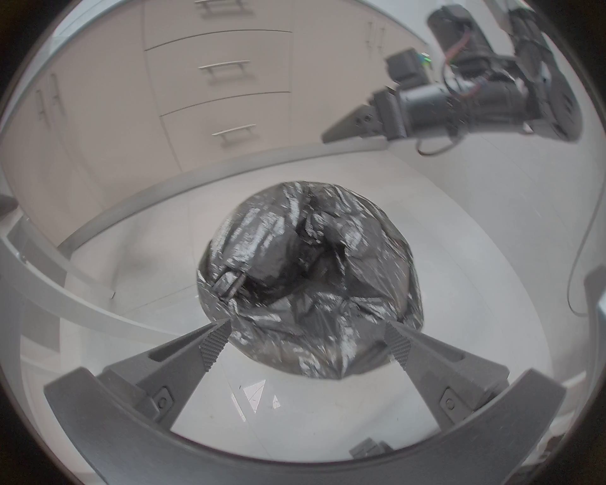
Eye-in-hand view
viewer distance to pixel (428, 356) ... 4.7 centimeters
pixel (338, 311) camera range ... 15.0 centimeters
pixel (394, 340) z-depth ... 7.4 centimeters
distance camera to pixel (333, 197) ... 23.4 centimeters
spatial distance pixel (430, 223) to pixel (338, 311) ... 69.9 centimeters
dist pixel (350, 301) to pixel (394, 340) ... 8.8 centimeters
